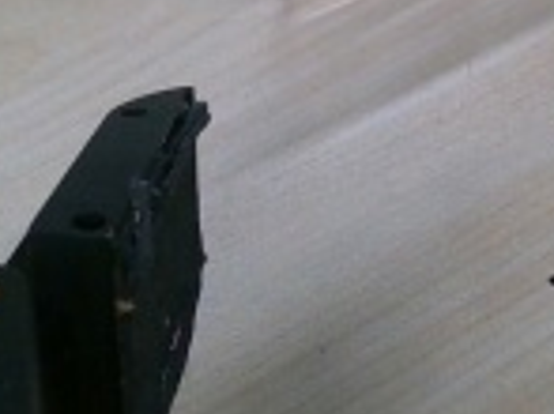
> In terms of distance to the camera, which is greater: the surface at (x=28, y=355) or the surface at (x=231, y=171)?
surface at (x=231, y=171)
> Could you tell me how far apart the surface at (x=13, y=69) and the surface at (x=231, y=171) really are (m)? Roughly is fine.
0.05
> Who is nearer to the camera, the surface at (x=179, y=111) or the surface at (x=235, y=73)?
surface at (x=179, y=111)
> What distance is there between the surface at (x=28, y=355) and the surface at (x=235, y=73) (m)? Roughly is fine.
0.11
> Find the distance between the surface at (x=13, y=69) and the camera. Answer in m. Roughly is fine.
0.16
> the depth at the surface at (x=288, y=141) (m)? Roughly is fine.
0.16
